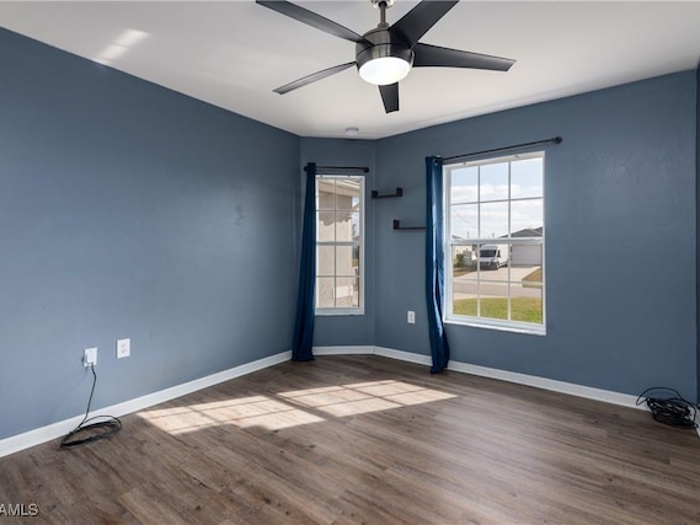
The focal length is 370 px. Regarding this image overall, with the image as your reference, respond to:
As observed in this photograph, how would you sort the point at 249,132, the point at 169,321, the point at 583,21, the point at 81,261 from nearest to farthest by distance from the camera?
1. the point at 583,21
2. the point at 81,261
3. the point at 169,321
4. the point at 249,132

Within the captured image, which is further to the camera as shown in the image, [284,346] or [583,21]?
[284,346]

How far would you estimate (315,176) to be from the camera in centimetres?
416

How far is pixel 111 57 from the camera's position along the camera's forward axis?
8.11ft

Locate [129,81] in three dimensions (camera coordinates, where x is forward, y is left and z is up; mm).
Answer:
(2725, 1643, 1348)

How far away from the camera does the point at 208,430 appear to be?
2468mm

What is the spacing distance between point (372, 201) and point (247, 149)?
1484 mm

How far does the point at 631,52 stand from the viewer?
7.89ft

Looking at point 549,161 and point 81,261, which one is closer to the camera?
point 81,261

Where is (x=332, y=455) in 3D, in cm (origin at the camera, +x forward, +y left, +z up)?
(219, 10, -115)

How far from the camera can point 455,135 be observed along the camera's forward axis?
373cm

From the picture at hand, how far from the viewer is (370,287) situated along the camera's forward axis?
4315mm

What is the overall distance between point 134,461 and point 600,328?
344cm

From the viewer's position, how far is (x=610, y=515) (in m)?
1.70

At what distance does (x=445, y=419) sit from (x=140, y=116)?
322cm

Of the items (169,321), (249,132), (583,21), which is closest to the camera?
(583,21)

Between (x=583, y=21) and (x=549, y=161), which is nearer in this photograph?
(x=583, y=21)

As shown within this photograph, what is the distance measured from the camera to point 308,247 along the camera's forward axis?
159 inches

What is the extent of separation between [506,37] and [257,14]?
4.82 feet

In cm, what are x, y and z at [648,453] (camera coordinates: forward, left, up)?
(221, -178, -114)

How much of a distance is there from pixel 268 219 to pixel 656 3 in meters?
3.27

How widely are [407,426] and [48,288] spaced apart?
2531 mm

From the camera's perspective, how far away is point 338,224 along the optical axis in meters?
4.36
